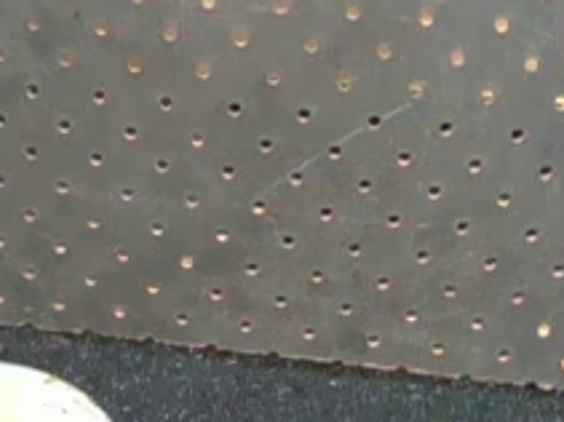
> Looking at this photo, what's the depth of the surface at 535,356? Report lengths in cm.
about 37.1 cm
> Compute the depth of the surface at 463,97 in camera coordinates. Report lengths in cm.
about 33.2 cm
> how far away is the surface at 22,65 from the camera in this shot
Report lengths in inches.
about 12.9 in
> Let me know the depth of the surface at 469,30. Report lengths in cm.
about 32.3 cm
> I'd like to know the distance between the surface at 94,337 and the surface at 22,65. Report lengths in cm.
about 12.2 cm
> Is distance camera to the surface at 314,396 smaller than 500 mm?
yes
